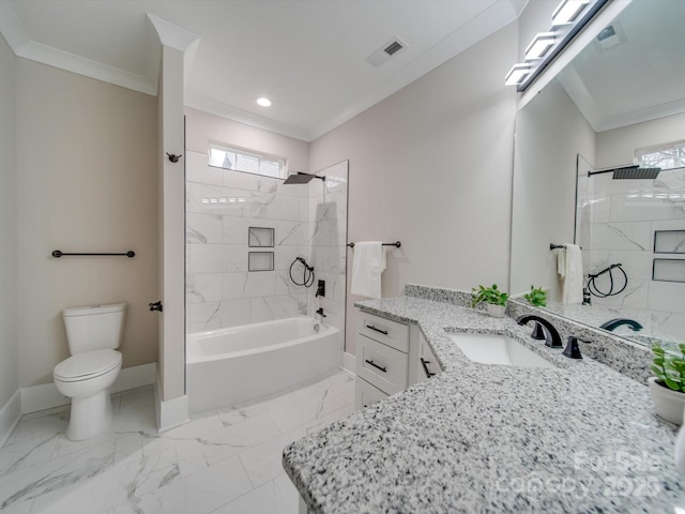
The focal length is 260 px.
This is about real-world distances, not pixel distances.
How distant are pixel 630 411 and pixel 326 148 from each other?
3.08 metres

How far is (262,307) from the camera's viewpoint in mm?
3021

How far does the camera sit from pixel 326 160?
307cm

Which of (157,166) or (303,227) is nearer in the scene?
(157,166)

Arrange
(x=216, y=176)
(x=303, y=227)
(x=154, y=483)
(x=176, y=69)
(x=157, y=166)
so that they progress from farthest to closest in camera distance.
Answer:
(x=303, y=227)
(x=216, y=176)
(x=157, y=166)
(x=176, y=69)
(x=154, y=483)

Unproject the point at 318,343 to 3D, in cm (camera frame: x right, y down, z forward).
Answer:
(-24, 86, 258)

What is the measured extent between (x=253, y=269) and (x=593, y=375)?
282 cm

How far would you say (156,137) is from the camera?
232 cm

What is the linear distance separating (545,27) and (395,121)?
111cm

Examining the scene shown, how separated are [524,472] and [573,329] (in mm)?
882

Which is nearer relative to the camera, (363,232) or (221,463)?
(221,463)

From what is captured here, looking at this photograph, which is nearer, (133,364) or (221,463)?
(221,463)

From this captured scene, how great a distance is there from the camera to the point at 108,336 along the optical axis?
81.9 inches

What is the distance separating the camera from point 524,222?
5.04 ft

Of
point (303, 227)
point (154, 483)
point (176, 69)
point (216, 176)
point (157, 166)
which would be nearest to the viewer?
point (154, 483)

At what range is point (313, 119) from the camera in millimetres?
2932

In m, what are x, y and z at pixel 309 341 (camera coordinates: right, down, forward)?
(-0.32, 0.82, 2.51)

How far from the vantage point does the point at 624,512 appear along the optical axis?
380 millimetres

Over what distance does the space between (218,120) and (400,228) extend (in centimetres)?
220

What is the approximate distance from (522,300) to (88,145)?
336 centimetres

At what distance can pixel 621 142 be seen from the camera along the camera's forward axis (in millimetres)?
902

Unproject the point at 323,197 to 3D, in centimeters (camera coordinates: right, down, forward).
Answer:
(-23, -72, 312)

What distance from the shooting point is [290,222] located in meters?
3.24
